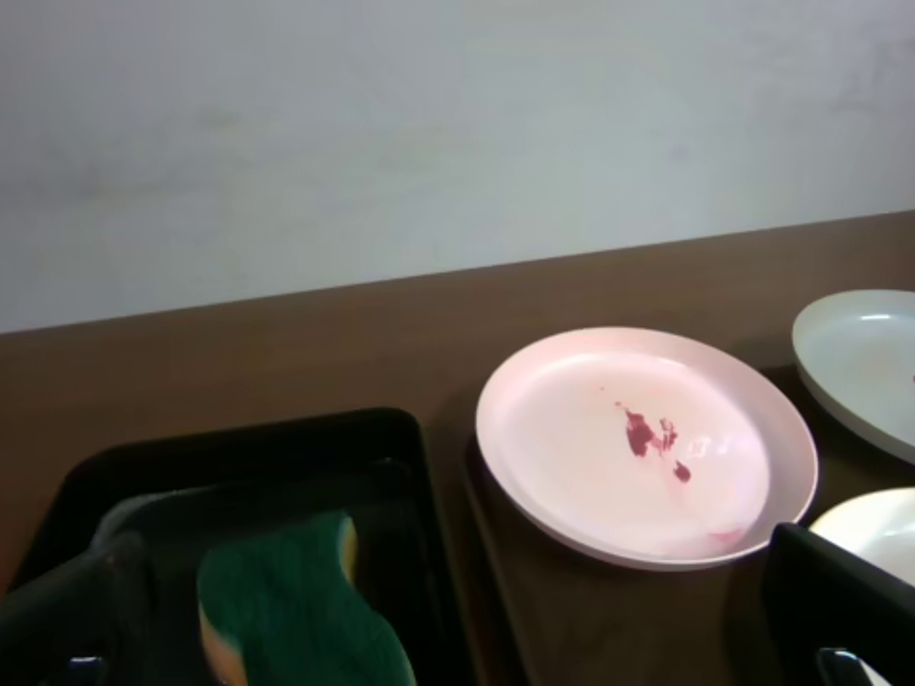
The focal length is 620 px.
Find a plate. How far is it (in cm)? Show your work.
Pixel: (649, 454)
Opposite edges: (477, 412), (814, 487)
Span in pixels = sqrt((814 - 477)^2 + (487 - 412)^2) = 345 px
True span ≈ 18.3 cm
Depth = focal length * true span / span in pixels = 620 * 18.3 / 345 = 32.9 cm
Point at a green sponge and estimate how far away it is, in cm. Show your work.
Pixel: (294, 629)
Opposite edges: (207, 650), (363, 600)
Span in pixels = sqrt((363 - 207)^2 + (650 - 600)^2) = 164 px
True span ≈ 6.5 cm
Depth = focal length * true span / span in pixels = 620 * 6.5 / 164 = 24.6 cm
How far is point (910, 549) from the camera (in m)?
0.294
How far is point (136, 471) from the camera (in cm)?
33.9
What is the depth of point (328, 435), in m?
0.359
